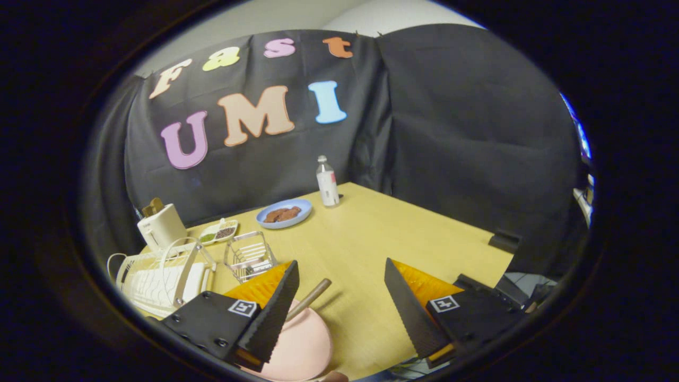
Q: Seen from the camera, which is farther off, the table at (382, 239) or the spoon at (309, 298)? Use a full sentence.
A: Out of the table at (382, 239) and the spoon at (309, 298), the one further from the camera is the table.
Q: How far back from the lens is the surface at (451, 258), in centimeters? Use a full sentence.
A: In this image, the depth of the surface at (451, 258) is roughly 28.5 centimeters.
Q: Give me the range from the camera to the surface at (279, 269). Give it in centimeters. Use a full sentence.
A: From the lens, the surface at (279, 269) is about 11.7 centimeters away.
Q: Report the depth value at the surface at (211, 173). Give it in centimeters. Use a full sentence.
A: The surface at (211, 173) appears at a camera distance of 69.6 centimeters.
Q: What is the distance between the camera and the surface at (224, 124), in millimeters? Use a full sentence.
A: The surface at (224, 124) appears at a camera distance of 646 millimeters.
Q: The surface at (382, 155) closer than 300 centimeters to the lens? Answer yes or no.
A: yes
